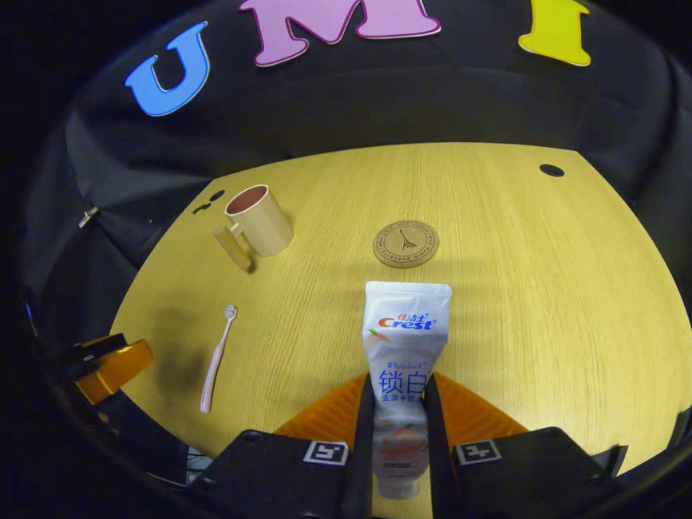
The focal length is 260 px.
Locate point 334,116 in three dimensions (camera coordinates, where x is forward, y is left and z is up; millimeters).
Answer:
(508, 45, 370)

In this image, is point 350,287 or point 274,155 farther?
point 274,155

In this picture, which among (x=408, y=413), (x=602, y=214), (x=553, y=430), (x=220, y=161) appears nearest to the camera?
(x=553, y=430)

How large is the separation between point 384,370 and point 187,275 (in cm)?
49.6

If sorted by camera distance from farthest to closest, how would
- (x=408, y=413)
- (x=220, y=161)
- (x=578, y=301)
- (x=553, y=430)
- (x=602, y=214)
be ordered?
(x=220, y=161) → (x=602, y=214) → (x=578, y=301) → (x=408, y=413) → (x=553, y=430)

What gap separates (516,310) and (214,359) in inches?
15.66

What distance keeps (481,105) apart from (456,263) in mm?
413

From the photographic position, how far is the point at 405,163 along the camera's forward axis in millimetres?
520

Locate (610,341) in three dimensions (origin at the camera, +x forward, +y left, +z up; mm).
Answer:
(158, -292, -107)

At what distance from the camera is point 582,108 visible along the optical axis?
279mm

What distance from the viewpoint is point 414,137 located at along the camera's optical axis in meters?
0.534

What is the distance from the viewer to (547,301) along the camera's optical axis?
230 mm

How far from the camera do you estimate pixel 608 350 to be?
0.502 feet

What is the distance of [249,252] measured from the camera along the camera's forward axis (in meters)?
0.442

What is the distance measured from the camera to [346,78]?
404 mm

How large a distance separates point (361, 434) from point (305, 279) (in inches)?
11.55

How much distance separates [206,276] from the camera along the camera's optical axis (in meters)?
0.438

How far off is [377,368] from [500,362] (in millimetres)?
178

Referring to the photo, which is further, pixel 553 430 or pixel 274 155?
pixel 274 155

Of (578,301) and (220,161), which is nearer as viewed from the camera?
(578,301)

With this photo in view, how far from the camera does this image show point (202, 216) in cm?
61.9

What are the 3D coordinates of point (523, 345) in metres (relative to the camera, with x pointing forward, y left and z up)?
(0.210, -0.182, -0.104)

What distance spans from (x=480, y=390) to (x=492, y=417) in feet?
0.498
